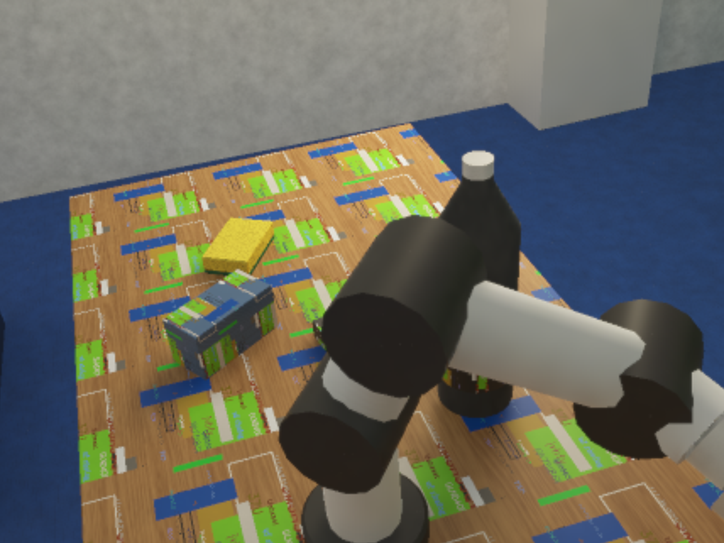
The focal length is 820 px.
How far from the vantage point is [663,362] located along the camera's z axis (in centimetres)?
68.2

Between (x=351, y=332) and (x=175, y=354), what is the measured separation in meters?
0.518

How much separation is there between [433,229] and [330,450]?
207 millimetres

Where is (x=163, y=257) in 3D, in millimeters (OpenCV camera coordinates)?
(-309, -21, 1259)

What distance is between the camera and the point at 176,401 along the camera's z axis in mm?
998

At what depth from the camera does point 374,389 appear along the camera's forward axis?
0.614 metres

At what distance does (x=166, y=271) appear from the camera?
4.031ft

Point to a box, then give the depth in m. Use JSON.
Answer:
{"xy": [220, 323], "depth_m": 1.010}

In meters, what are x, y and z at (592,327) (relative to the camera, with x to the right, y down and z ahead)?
(0.187, 0.045, 0.671)

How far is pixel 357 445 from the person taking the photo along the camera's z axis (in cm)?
66.1

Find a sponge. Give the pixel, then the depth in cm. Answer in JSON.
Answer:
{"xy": [239, 246], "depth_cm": 121.6}

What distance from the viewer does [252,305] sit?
1047 mm

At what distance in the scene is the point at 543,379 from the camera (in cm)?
65.3

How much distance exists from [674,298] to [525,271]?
153.3 centimetres

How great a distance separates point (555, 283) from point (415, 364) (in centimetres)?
211.8

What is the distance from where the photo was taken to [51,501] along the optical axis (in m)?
2.036
